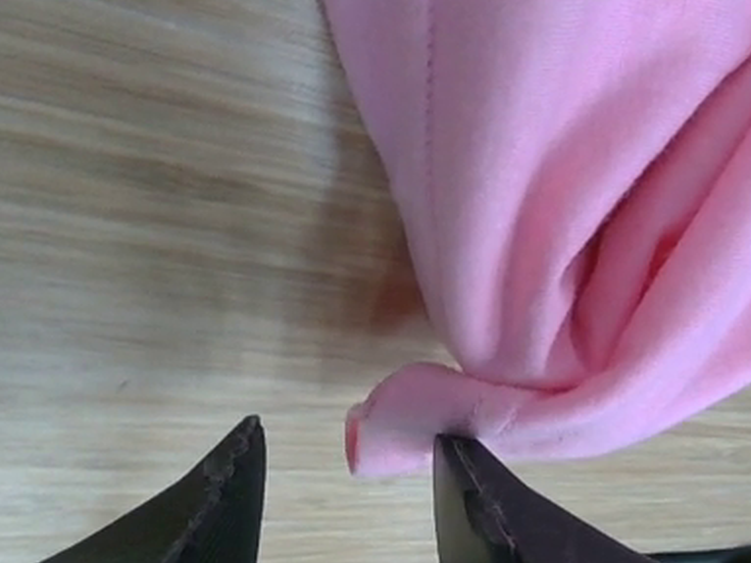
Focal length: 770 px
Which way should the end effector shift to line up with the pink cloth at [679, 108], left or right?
right
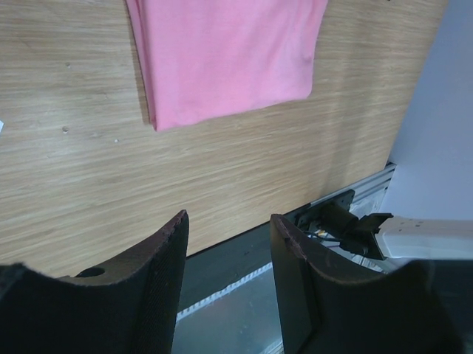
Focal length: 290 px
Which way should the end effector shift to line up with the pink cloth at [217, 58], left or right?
left
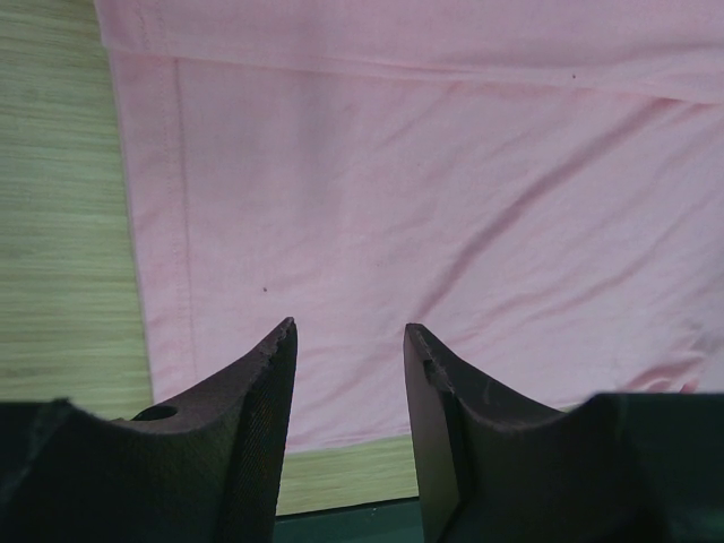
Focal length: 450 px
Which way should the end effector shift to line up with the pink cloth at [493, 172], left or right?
right
